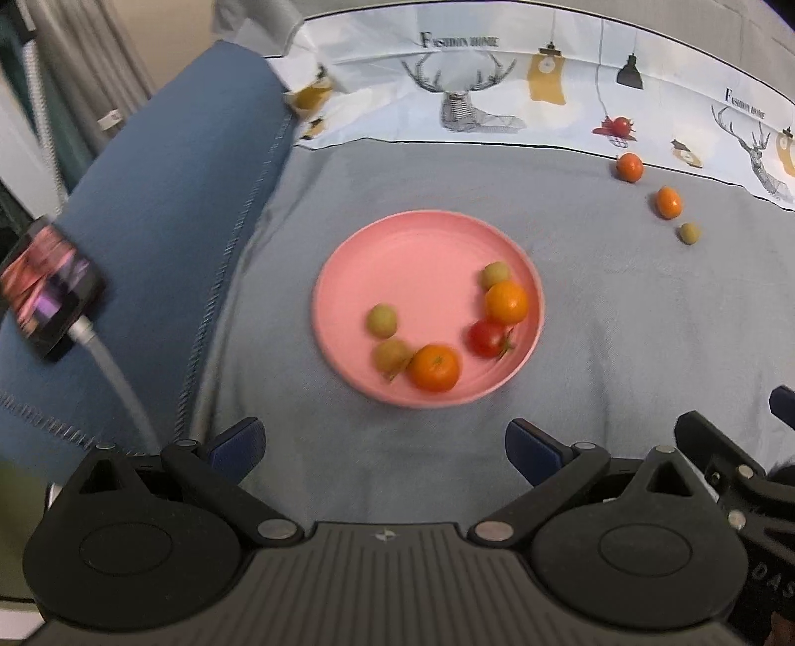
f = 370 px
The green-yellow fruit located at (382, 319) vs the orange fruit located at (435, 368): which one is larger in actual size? orange fruit
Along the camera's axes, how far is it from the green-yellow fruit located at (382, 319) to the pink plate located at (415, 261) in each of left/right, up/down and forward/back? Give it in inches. right by 1.2, up by 2.3, forward by 1.6
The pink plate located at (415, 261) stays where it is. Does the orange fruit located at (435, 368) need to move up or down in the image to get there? up
